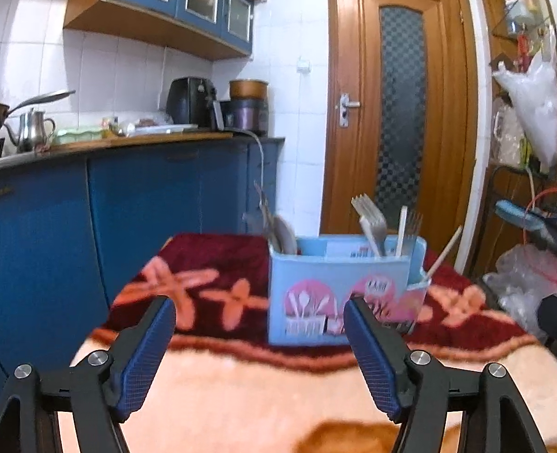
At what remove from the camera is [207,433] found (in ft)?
0.59

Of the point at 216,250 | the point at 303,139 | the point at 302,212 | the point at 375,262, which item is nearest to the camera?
the point at 375,262

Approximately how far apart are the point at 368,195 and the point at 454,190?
503mm

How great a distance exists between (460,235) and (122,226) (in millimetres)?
1633

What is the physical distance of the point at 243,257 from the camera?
495mm

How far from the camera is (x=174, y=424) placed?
18.0 centimetres

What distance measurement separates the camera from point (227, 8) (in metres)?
1.20

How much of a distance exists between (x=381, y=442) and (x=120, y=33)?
152.0 centimetres

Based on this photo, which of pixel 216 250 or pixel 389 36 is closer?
pixel 216 250

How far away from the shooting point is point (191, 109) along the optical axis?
3.794 feet

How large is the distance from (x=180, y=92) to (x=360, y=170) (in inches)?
39.16

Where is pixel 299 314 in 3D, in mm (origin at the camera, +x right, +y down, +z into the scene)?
(22, 91, 286)

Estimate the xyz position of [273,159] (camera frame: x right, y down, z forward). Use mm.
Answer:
(-28, -392, 1632)

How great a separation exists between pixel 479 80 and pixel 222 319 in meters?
1.68

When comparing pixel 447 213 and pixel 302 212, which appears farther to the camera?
pixel 302 212

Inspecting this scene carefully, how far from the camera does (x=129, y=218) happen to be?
727mm

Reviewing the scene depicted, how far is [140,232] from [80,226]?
21.4cm

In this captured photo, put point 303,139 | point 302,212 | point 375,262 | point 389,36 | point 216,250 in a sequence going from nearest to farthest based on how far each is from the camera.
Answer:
point 375,262 → point 216,250 → point 389,36 → point 303,139 → point 302,212

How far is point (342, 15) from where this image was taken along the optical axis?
1.22 metres

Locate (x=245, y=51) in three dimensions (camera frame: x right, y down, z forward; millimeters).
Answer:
(-184, -1048, 1477)

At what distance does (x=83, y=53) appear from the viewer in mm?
825

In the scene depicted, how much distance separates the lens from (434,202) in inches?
55.37
